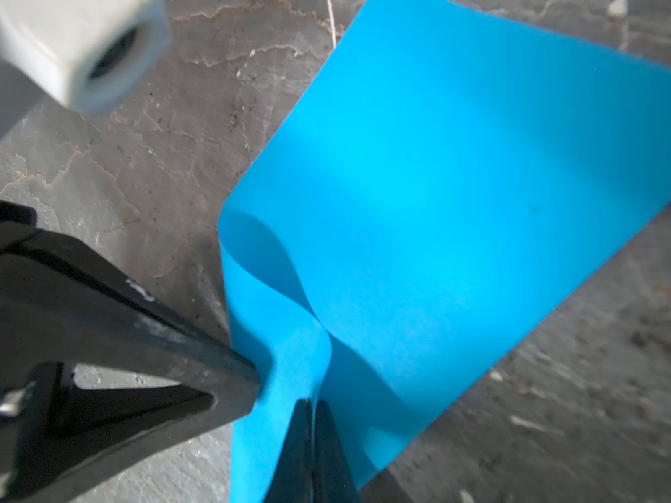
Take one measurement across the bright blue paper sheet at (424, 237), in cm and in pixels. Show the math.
Physical size ~ 10.1 cm
Edges: (299, 102), (519, 340)
Size in the image = sqrt((519 - 299)**2 + (340 - 102)**2) = 324 px
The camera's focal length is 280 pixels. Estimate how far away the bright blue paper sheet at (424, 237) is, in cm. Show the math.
Distance = focal length * physical size / size in the image = 280 * 10.1 / 324 = 8.7 cm
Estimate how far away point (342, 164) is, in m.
0.10
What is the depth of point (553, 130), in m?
0.07
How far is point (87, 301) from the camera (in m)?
0.07
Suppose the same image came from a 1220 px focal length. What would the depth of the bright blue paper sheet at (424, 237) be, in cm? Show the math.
Distance = focal length * physical size / size in the image = 1220 * 10.1 / 324 = 38.0 cm
